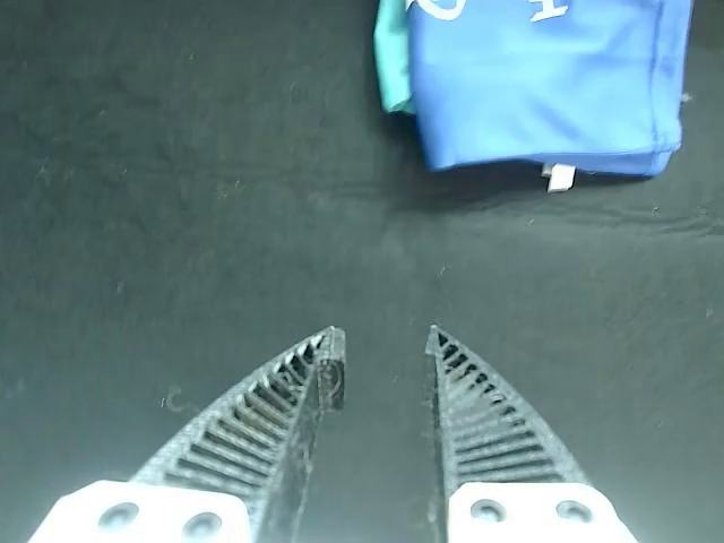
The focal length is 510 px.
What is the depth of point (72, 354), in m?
0.28
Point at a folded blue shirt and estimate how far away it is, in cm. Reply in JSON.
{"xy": [543, 92], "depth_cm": 30.0}
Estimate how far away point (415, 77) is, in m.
0.30
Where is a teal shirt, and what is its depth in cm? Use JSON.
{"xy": [393, 58], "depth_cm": 31.8}
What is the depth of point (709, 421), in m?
0.34
